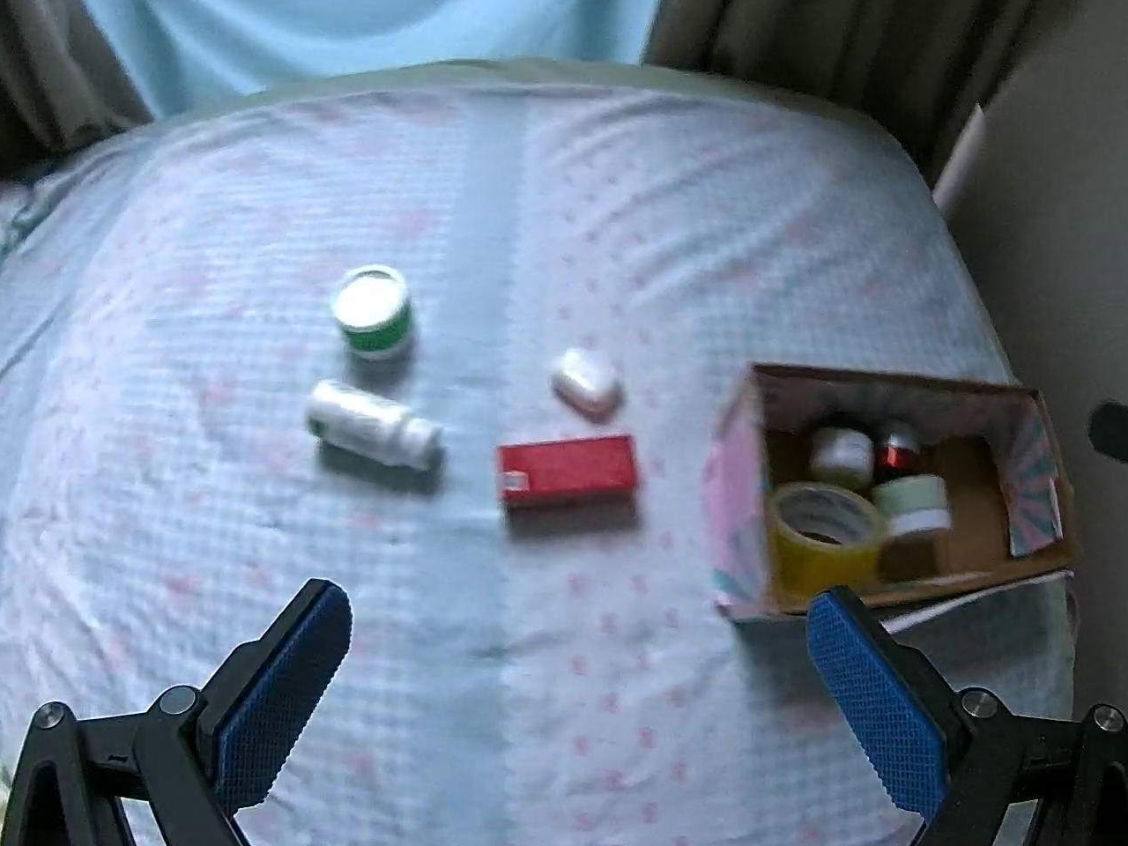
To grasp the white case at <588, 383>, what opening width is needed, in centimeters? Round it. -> Roughly 7 cm
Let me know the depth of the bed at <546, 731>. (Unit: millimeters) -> Roughly 356 mm
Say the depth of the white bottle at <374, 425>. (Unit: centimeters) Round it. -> Roughly 41 cm
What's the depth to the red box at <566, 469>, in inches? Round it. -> Roughly 16 in
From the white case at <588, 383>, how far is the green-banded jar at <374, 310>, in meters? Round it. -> Roughly 0.20 m
